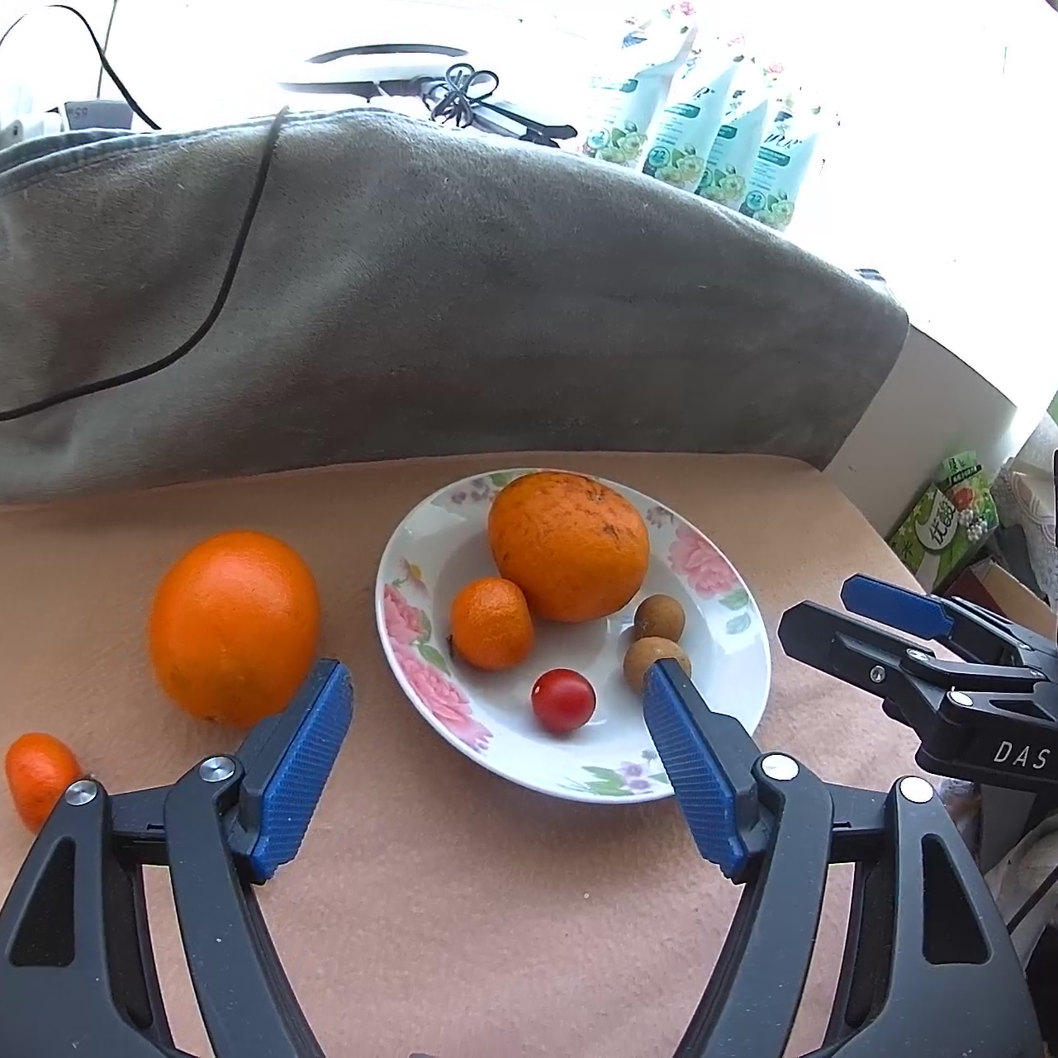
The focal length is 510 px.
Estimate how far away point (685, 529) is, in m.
0.264
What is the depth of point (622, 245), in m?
0.220
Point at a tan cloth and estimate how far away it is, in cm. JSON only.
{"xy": [450, 910], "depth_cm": 13.7}
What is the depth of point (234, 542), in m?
0.165
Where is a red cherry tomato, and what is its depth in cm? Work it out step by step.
Location: (560, 694)
Opposite edges: (537, 716), (588, 682)
Size in pixels = √((588 - 537)² + (716 - 682)²) = 61 px
Physical size ≈ 2.4 cm
Depth = focal length × physical size / size in pixels = 510 × 2.4 / 61 = 20.1 cm
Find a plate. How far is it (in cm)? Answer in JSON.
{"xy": [606, 761], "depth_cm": 17.1}
